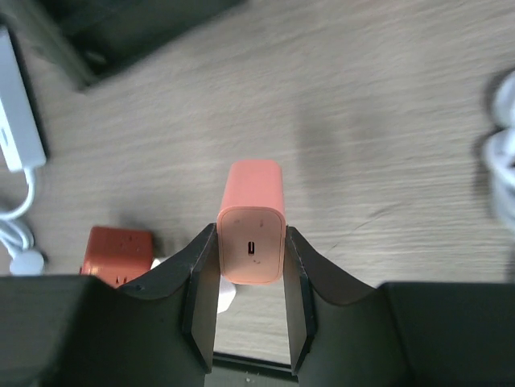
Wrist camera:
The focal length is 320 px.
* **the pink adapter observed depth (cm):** 12.4
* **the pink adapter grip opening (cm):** 2.7
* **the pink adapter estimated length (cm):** 5.7
